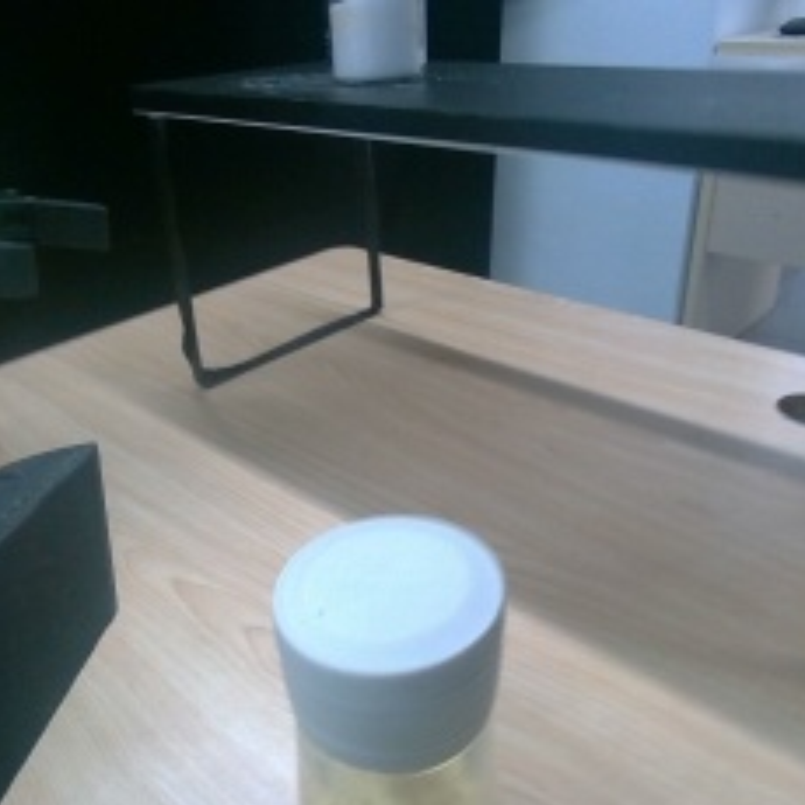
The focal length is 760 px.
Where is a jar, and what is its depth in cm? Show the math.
Pixel: (390, 677)
Opposite edges: (285, 677), (498, 677)
Size in the image = 498 - 285 = 213 px
Physical size ≈ 5.5 cm
Depth = focal length · physical size / size in the image = 760 · 5.5 / 213 = 19.6 cm
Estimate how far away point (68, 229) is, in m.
0.485
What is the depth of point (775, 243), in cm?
175.7
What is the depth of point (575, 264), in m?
2.049
